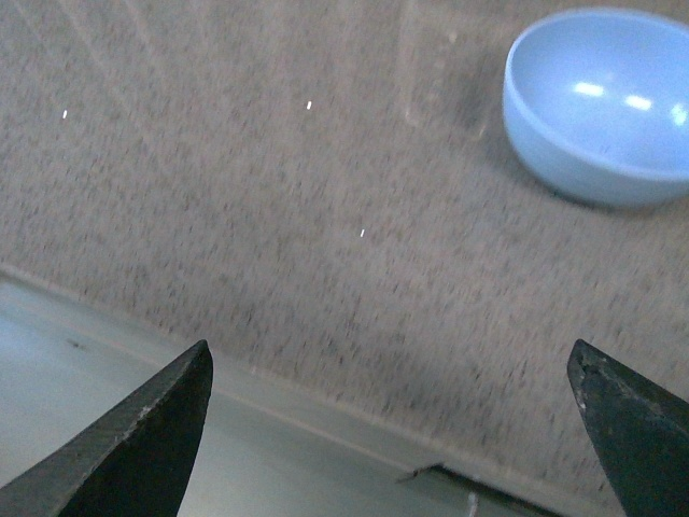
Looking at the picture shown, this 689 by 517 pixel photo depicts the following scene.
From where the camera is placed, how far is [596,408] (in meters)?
0.090

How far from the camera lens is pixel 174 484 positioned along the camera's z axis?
8.4cm

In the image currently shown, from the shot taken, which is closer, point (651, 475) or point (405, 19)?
point (651, 475)

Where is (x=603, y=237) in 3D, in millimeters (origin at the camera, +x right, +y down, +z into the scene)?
(152, -16, 251)

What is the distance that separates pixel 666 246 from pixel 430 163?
14.7 cm

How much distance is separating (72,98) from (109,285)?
0.170 m

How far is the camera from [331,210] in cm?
26.2

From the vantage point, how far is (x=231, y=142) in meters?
0.292

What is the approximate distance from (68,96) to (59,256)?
0.144 metres

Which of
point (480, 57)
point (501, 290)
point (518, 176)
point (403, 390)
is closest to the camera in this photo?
point (403, 390)

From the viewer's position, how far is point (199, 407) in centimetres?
9.3

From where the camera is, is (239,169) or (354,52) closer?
(239,169)

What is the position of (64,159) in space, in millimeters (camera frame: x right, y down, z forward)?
(-187, -70, 284)

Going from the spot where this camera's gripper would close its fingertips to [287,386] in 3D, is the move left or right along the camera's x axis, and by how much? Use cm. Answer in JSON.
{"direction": "left", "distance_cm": 3.7}

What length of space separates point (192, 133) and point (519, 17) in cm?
29.0

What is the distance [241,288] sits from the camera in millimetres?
237

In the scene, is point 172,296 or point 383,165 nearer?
point 172,296

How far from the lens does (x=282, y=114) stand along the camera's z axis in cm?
30.5

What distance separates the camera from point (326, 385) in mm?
211

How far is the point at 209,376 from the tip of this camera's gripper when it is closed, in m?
0.041

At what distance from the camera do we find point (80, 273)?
0.242 metres

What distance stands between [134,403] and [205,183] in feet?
0.718

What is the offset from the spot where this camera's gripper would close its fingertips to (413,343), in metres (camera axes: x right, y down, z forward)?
(0.027, 0.019, 0.119)

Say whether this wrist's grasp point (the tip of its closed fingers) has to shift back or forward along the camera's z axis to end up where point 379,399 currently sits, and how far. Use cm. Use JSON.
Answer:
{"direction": "forward", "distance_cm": 10.6}

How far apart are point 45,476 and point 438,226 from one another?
8.86 inches

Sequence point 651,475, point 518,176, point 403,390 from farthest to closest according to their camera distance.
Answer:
point 518,176, point 403,390, point 651,475

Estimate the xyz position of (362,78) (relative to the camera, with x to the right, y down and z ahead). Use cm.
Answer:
(1.4, -14.2, 32.5)
